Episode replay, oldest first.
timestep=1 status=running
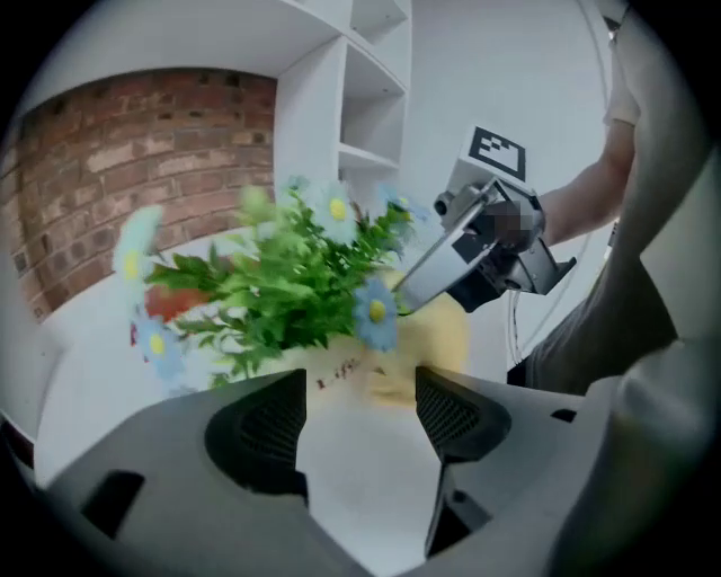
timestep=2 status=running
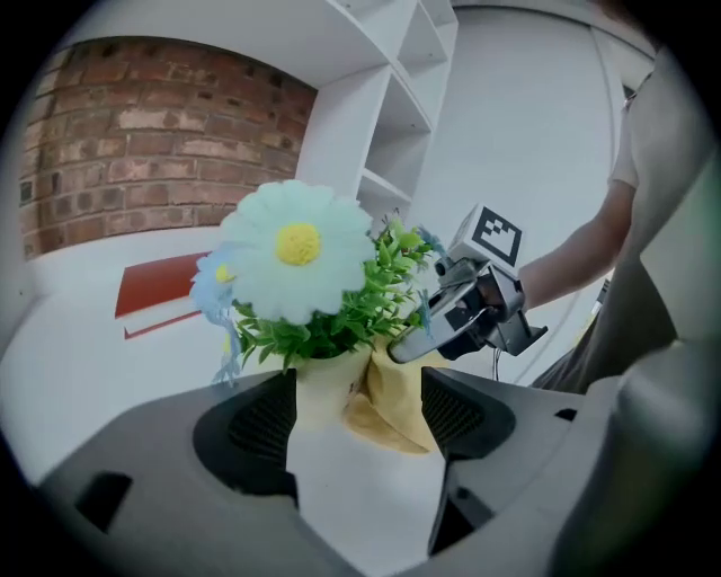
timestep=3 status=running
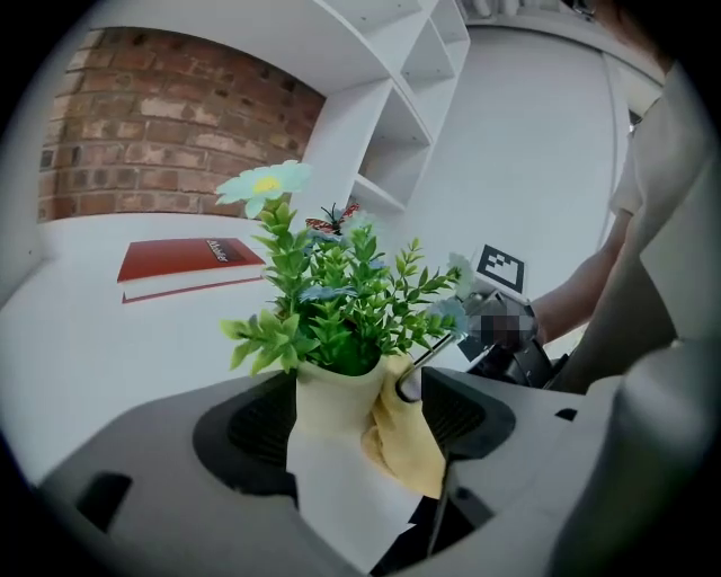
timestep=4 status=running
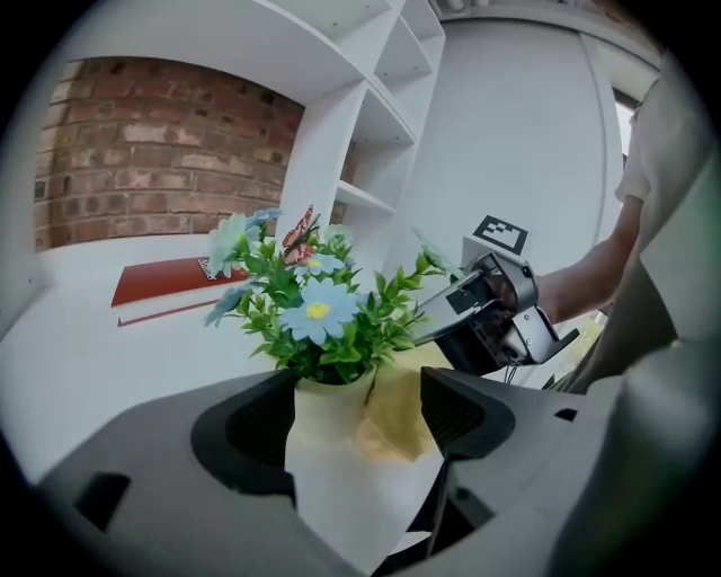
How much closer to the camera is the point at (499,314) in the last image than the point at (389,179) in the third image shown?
40.5 centimeters
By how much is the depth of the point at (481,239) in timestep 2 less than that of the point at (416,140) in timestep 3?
30.3 centimeters
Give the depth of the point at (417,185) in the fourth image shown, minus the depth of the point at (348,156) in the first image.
17.9 centimeters
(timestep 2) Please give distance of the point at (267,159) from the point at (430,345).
59.1 centimeters
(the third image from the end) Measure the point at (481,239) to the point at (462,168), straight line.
45.4 centimeters
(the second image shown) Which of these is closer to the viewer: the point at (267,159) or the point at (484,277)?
The point at (484,277)
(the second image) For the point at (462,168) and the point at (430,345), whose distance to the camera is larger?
The point at (462,168)
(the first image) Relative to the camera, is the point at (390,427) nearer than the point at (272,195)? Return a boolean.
True
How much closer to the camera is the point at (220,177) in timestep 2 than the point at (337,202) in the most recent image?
31.1 centimeters
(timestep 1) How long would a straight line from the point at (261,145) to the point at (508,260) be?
63.4 centimeters
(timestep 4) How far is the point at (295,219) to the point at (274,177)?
22.6 centimeters
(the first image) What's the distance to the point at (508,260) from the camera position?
12.3 centimeters
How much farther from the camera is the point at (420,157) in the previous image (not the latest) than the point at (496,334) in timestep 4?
32.4 centimeters
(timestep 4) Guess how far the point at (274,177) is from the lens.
46.6 centimeters
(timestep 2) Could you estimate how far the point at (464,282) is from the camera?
15.3 centimeters
